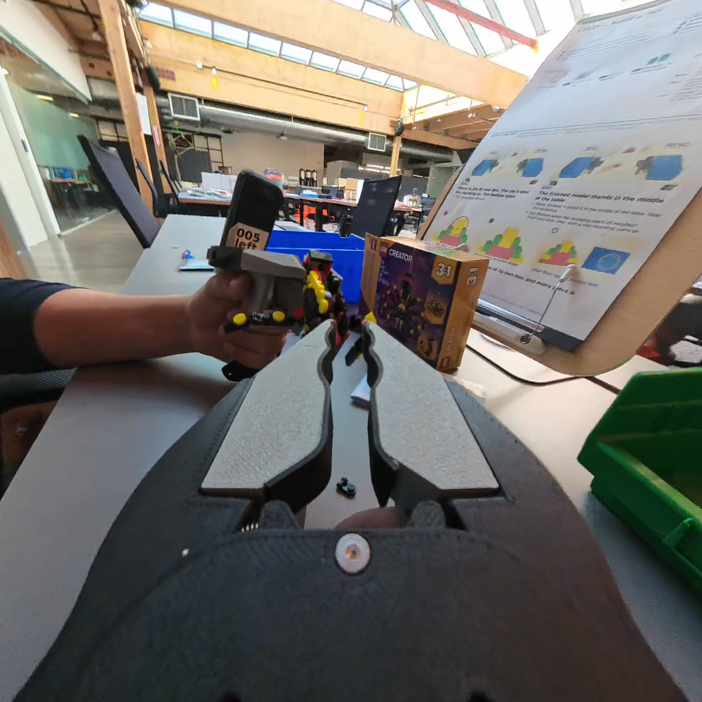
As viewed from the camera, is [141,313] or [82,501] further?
[141,313]

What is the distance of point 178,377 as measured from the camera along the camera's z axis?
319 millimetres

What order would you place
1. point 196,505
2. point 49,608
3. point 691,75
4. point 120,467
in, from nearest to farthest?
point 196,505, point 49,608, point 120,467, point 691,75

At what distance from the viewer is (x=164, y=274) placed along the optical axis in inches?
24.99

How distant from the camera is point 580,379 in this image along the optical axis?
0.395 meters

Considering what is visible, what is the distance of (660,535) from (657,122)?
1.278 feet

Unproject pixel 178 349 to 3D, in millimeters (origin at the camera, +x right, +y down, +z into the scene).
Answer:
(-187, -2, 320)

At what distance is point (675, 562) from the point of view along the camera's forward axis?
0.588ft

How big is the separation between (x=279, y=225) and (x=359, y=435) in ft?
5.375

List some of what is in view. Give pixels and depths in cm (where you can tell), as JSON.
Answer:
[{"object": "printed cardboard set box", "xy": [421, 296], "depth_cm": 36.6}, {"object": "blue plastic bin", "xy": [323, 246]}]

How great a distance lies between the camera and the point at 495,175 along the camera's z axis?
1.376ft

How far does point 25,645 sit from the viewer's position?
13.2 centimetres

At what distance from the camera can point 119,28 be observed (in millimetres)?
3472

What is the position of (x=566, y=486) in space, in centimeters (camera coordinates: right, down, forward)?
(17.3, 10.9, 23.7)

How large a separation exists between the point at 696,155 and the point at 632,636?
416 millimetres

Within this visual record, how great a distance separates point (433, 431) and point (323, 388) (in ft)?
0.114

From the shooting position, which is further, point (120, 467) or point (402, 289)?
point (402, 289)

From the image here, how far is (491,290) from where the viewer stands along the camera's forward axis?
0.378 meters
